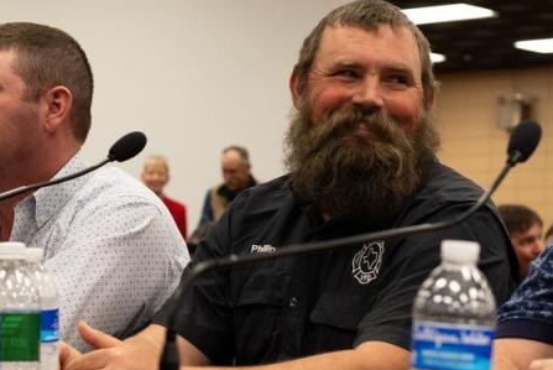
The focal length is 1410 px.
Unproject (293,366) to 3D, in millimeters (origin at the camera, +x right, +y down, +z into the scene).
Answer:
(25, 262, 2017)

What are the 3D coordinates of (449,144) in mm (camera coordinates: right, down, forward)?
(1808, -424, 14784)

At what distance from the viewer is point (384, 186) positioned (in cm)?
233

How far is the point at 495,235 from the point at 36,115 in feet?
3.35

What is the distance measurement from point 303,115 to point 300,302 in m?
0.40

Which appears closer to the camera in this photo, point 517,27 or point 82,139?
point 82,139

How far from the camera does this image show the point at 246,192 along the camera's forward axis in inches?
102

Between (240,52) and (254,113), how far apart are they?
1.04 feet

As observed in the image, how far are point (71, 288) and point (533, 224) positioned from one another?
3.43 meters

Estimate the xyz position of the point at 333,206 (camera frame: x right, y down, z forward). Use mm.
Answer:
(97, 36, 2415)

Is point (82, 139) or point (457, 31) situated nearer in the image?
point (82, 139)

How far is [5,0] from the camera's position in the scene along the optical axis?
24.2 ft

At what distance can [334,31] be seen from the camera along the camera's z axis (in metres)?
2.49

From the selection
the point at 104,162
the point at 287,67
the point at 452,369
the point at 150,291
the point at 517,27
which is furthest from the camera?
the point at 517,27

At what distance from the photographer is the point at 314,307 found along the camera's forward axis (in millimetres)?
2314

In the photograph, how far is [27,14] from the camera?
24.2 feet

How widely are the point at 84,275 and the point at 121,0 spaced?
4.97 metres

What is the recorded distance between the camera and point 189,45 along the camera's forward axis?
7.20 metres

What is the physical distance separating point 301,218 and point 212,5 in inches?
190

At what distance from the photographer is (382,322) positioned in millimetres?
2101

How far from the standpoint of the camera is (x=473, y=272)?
4.83 feet

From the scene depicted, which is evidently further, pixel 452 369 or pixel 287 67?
pixel 287 67

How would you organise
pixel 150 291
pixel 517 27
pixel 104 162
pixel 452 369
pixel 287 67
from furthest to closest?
pixel 517 27 > pixel 287 67 > pixel 150 291 > pixel 104 162 > pixel 452 369
